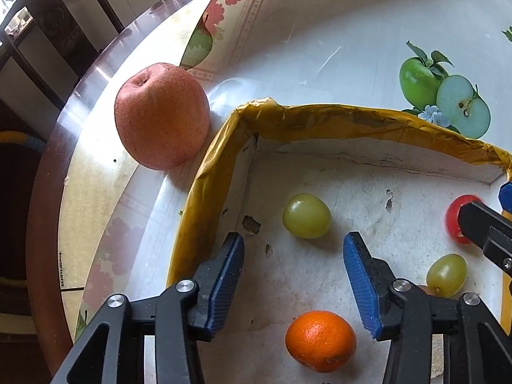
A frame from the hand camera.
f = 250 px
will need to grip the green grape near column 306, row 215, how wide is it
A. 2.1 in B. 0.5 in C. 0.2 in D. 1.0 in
D.
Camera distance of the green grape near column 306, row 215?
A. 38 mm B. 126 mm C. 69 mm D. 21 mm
B.
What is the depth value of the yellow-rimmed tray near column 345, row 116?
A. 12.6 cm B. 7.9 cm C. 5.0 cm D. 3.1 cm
A.
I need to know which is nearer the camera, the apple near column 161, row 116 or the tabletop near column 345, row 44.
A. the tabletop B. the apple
B.
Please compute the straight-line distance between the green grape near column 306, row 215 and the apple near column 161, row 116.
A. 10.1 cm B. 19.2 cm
A.
